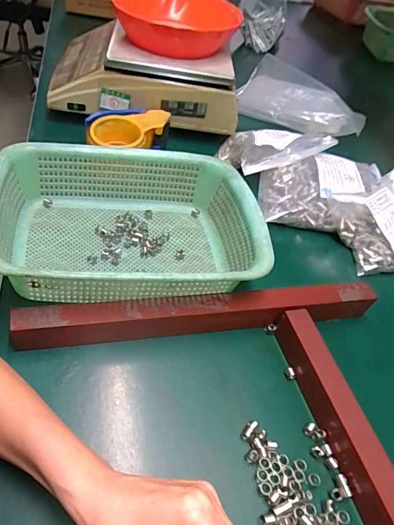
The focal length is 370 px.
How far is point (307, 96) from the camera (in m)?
0.718
